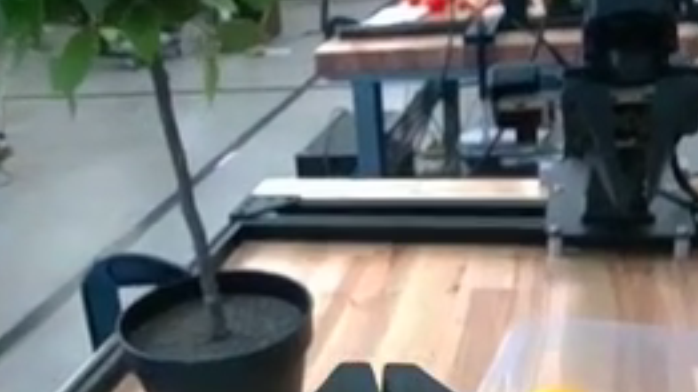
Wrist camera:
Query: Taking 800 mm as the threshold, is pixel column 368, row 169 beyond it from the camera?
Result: yes
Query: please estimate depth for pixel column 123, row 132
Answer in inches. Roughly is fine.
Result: 174 in
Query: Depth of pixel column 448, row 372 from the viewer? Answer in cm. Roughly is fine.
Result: 60 cm
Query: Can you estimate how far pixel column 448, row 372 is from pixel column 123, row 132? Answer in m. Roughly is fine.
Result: 4.04 m
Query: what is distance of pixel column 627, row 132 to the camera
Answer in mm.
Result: 585 mm
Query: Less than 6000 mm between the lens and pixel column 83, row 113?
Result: yes
